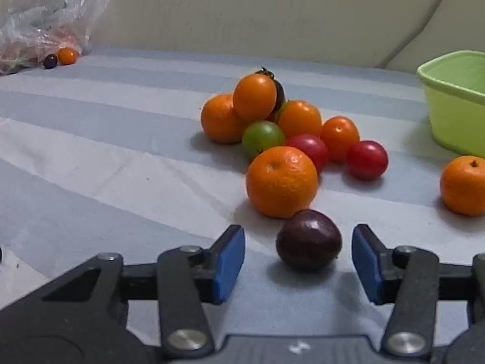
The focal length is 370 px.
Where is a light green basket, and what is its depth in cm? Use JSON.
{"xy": [475, 93], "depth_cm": 22.4}
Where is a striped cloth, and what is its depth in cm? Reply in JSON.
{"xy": [69, 163], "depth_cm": 24.3}
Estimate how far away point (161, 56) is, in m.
0.53
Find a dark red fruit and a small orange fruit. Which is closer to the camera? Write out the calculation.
Dark red fruit: at (309, 240), depth ~ 16.0 cm
Small orange fruit: at (281, 181), depth ~ 18.7 cm
Depths: 16.0 < 18.7
Closer: dark red fruit
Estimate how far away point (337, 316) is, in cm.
14.4
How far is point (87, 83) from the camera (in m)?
0.41
